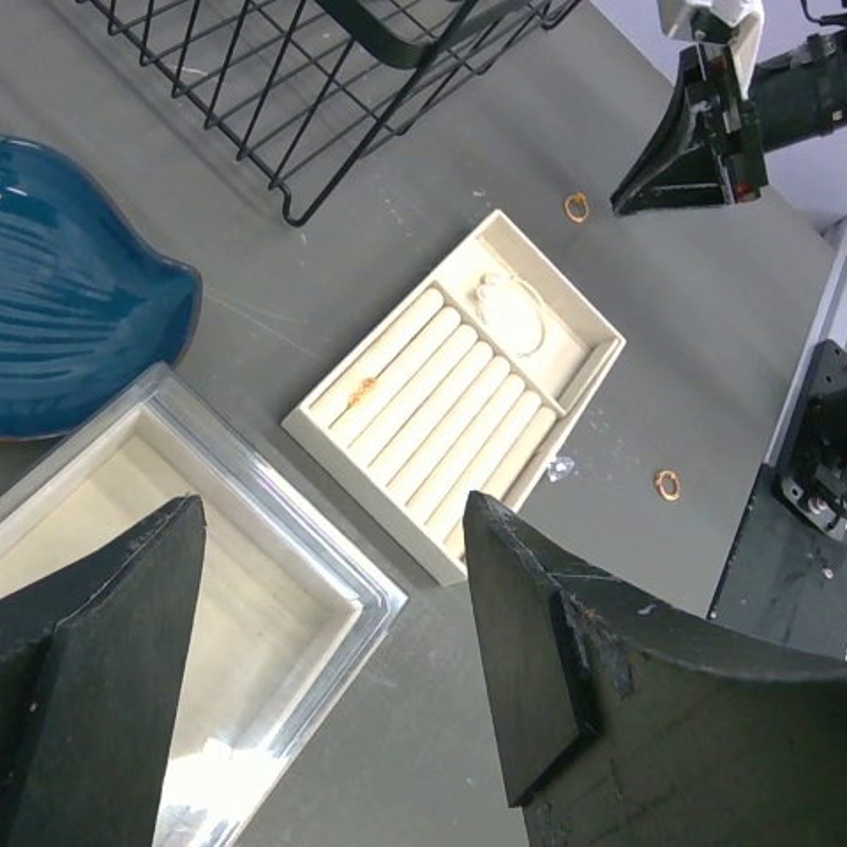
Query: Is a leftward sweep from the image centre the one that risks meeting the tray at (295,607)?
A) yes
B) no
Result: A
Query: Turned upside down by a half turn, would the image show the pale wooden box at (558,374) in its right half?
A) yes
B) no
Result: B
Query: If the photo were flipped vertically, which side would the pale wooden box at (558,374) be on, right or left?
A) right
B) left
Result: A
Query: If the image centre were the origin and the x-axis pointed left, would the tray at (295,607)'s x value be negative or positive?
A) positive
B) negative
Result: A
